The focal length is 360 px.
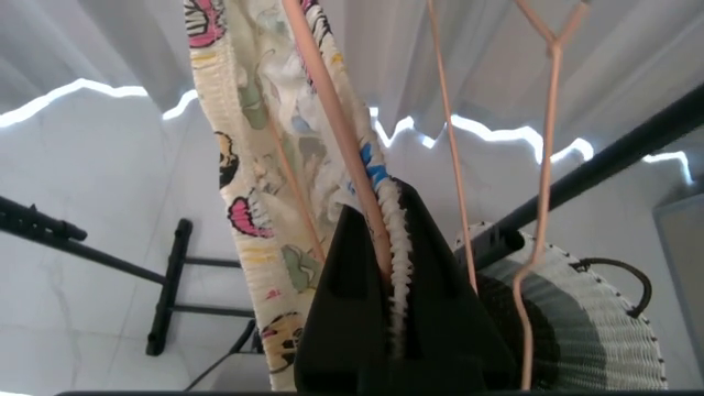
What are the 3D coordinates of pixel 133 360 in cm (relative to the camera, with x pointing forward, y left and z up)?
(97.8, 59.5, -45.0)

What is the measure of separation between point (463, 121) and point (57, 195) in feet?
4.42

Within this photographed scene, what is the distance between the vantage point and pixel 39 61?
1.04m

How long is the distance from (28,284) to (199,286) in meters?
0.49

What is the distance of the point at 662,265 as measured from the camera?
1.18 m

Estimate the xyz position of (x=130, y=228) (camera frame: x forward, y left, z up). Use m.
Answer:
(1.102, 0.678, -0.094)

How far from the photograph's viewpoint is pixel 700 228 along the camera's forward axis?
1.12 m

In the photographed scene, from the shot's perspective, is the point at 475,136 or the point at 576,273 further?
the point at 475,136

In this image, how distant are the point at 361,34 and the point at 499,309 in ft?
2.68

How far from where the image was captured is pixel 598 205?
1212 millimetres

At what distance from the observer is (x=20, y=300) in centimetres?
101.6

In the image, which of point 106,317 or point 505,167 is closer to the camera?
point 106,317

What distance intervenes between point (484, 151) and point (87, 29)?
120.6 centimetres

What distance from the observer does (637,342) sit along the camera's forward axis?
2.309ft

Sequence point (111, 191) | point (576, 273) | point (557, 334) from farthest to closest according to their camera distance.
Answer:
1. point (111, 191)
2. point (557, 334)
3. point (576, 273)

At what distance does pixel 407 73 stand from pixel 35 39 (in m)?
1.03

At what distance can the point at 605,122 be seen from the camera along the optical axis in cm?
97.8

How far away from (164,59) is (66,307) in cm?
76.2

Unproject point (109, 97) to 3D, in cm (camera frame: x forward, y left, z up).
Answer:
(121.4, 82.0, 34.6)

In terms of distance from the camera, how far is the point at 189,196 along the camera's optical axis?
1.15 m

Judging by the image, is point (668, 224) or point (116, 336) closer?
point (116, 336)

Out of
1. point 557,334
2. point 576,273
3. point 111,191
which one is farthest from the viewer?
point 111,191

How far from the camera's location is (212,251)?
3.609ft
